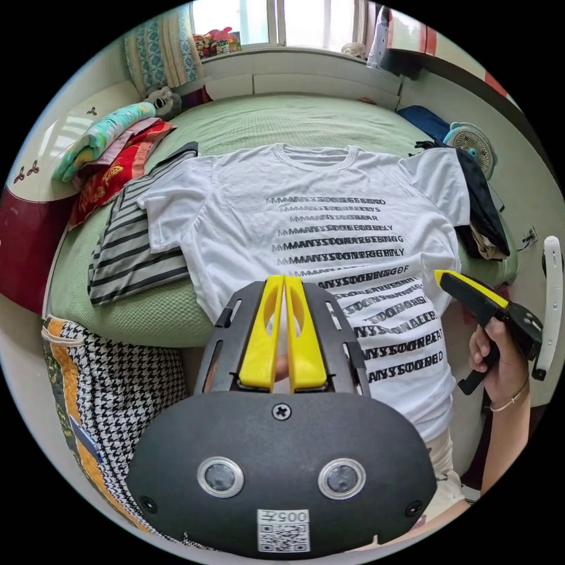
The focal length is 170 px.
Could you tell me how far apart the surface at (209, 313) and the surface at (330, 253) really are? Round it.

21 cm

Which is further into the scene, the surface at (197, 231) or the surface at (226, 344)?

the surface at (197, 231)

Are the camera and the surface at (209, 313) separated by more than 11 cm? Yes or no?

yes

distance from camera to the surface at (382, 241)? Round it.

26 cm

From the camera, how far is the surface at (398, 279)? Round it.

24 cm

